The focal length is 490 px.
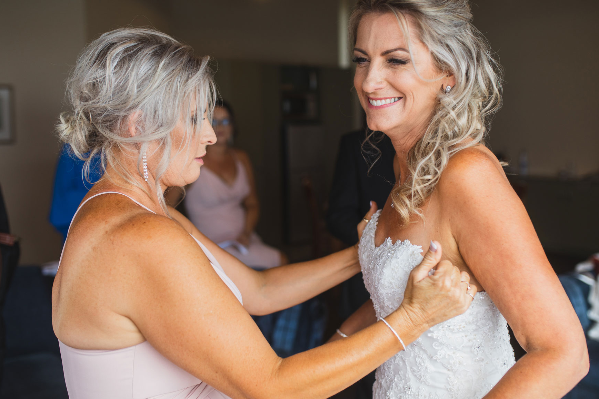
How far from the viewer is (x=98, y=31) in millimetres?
4640

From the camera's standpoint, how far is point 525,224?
1.08 m

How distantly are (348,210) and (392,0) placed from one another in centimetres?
141

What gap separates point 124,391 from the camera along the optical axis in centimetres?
118

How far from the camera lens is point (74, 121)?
1.27 m

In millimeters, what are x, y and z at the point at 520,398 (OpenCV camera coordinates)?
(476, 428, 1061)

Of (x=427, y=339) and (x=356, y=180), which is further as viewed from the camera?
(x=356, y=180)

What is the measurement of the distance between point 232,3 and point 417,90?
604 cm

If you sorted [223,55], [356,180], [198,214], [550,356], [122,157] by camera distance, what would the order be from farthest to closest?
[223,55], [198,214], [356,180], [122,157], [550,356]

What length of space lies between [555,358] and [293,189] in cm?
590

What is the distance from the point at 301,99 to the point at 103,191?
6.01 m

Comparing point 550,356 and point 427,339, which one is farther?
point 427,339

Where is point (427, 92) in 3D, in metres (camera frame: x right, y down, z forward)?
(0.35, -0.30, 1.35)

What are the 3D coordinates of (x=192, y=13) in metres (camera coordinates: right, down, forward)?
(-1.41, -2.46, 6.49)

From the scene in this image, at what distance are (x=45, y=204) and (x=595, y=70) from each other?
21.8 feet

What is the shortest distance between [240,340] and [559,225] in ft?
21.4

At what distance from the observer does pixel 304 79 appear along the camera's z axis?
278 inches

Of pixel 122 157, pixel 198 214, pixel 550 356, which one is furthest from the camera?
pixel 198 214

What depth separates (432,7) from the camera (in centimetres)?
129

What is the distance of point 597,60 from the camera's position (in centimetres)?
624

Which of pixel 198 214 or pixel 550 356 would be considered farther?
pixel 198 214

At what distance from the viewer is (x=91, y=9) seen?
14.8 feet

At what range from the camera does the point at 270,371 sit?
1069mm
